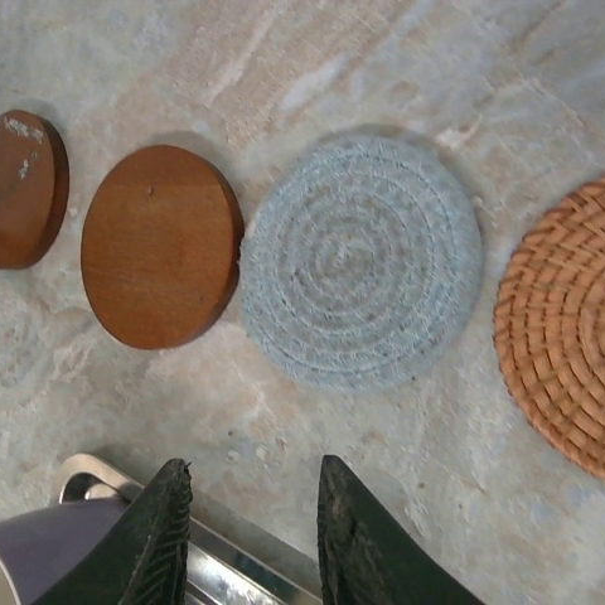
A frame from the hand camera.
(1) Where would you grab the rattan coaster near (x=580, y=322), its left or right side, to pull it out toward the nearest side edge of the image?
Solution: right
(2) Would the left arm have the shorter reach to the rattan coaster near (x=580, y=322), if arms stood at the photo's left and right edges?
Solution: no
